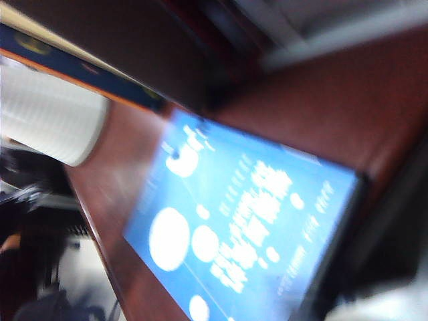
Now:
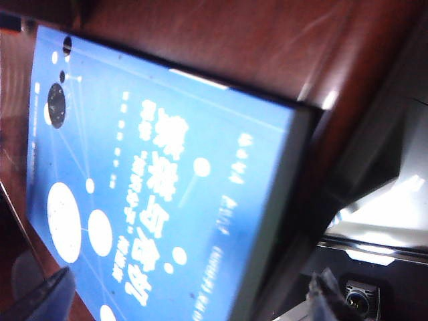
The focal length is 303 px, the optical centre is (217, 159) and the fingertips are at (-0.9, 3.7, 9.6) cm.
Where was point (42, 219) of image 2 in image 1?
[142, 236]
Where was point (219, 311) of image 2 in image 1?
[300, 287]
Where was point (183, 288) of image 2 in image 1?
[273, 277]
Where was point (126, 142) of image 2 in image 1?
[239, 183]
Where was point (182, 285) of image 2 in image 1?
[273, 274]
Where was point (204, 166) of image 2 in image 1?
[297, 200]
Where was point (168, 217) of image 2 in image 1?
[267, 231]
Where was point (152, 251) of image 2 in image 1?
[252, 255]
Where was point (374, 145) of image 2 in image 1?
[395, 204]
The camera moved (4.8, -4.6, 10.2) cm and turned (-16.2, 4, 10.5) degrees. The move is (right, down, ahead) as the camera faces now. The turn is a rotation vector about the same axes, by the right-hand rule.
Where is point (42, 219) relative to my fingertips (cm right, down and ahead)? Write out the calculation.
In image 1: (142, 236)
Lens distortion: small
With the camera's turn undone = (142, 236) rotated by (16.2, -4, -10.5) degrees = (130, 164)
Disparity in x = 130 - 42 = 88 px
Pixels from centre = 130 - 217 = -87 px
Depth = (focal length · move right - pixels from centre · move ahead) / disparity = (303 · 4.8 - (-87) · 10.2) / 88 = (1454.4 - (-887.4)) / 88 = 2341.8 / 88 = 26.6 cm
Right of the camera = (x - centre x) · depth / focal length = (42 - 217) · 26.6 / 303 = -15.4 cm
Down from the camera = (y - centre y) · depth / focal length = (219 - 159) · 26.6 / 303 = 5.3 cm
From the fingertips = (right, down, depth) - fingertips = (-15.4, 5.3, 26.6) - (-0.9, 3.7, 9.6) = (-14.5, 1.6, 17.0) cm
Would closing now pinch that exact spot? no
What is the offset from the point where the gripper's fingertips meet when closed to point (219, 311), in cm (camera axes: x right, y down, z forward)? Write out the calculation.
In image 1: (300, 287)
Lens distortion: small
With the camera's turn undone = (300, 287) rotated by (16.2, -4, -10.5) degrees = (286, 180)
Disparity in y = 180 - 311 = -131 px
Pixels from centre = 180 - 159 = 21 px
Depth = (focal length · move down - pixels from centre · move ahead) / disparity = (303 · (-4.6) - 21 · 10.2) / (-131) = (-1393.8 - 214.2) / (-131) = -1608 / (-131) = 12.3 cm
Right of the camera = (x - centre x) · depth / focal length = (219 - 217) · 12.3 / 303 = 0.1 cm
Down from the camera = (y - centre y) · depth / focal length = (311 - 159) · 12.3 / 303 = 6.2 cm
From the fingertips = (right, down, depth) - fingertips = (0.1, 6.2, 12.3) - (-0.9, 3.7, 9.6) = (1.0, 2.5, 2.7) cm
Would closing now pinch that exact spot? no
